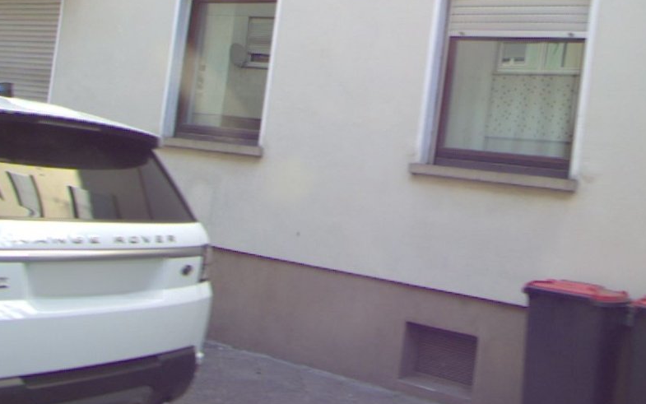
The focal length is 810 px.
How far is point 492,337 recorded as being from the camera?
18.9 ft

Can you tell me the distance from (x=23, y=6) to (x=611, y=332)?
741cm

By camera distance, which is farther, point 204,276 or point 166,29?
point 166,29

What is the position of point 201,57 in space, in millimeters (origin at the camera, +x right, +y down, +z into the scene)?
(-1199, -1389, 8191)

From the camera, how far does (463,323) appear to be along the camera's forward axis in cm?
591

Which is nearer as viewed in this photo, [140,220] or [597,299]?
[140,220]

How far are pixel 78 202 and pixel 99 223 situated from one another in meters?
0.12

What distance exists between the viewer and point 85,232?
334cm

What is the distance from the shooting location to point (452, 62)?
20.4ft

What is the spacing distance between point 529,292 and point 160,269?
289cm

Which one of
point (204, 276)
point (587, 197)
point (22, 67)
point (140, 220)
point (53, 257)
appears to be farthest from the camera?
point (22, 67)

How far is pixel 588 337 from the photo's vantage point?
4.68 m

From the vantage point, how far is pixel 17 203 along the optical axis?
3200 millimetres

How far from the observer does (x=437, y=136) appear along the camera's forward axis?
20.6 ft

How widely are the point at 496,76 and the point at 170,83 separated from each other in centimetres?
316

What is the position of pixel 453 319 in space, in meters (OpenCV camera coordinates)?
(0.97, 0.83, 5.94)

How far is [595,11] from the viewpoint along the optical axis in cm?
547

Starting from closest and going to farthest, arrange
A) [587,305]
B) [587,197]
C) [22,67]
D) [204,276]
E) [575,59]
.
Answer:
[204,276], [587,305], [587,197], [575,59], [22,67]

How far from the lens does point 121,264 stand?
3.47m

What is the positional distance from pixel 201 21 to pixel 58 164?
181 inches

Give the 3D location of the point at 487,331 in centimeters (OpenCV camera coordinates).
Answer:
(119, 89, 577)

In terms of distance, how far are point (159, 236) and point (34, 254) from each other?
2.17ft

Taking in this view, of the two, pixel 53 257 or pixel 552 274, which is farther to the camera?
pixel 552 274
